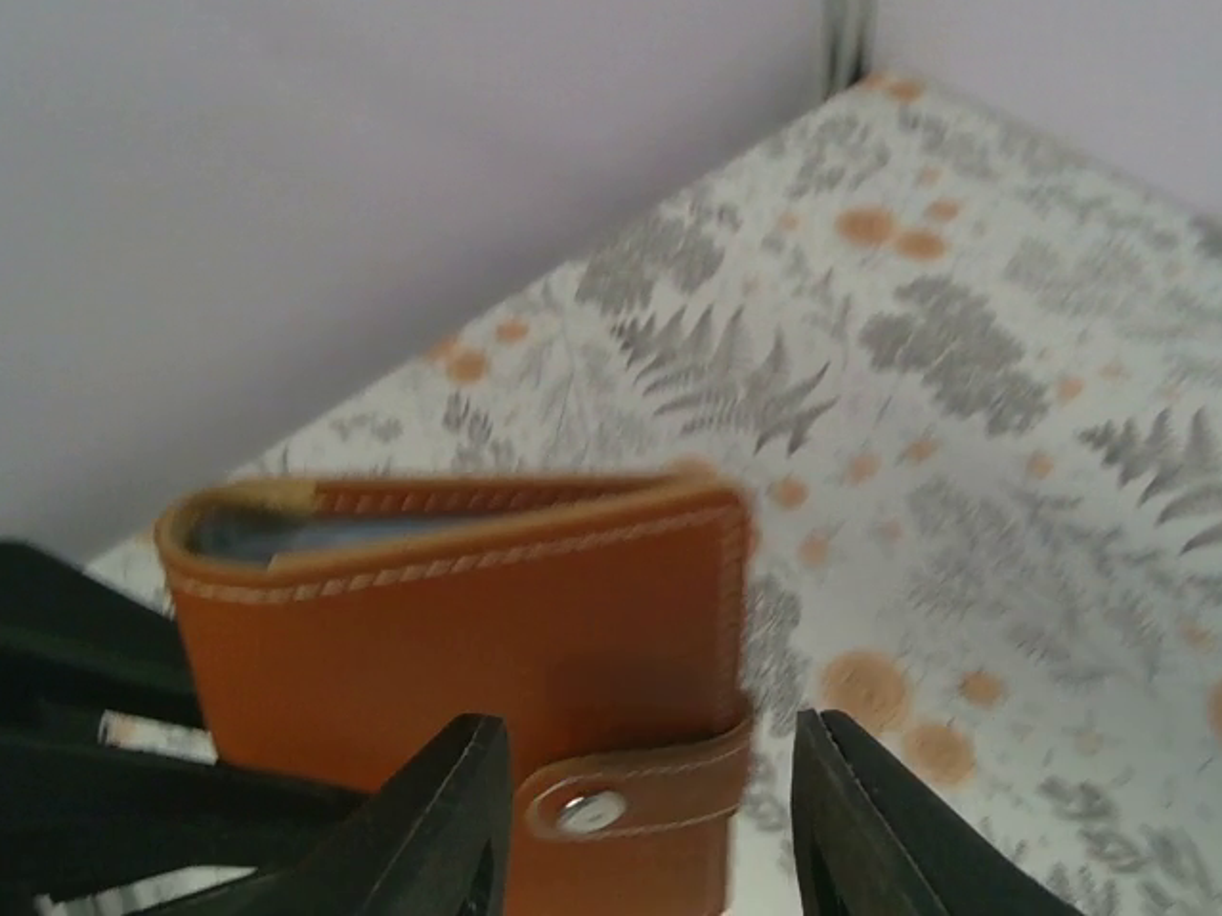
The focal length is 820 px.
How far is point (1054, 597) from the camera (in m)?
0.400
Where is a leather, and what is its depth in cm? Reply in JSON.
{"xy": [547, 614], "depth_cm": 10.6}
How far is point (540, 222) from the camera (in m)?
0.596
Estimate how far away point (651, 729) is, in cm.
12.3
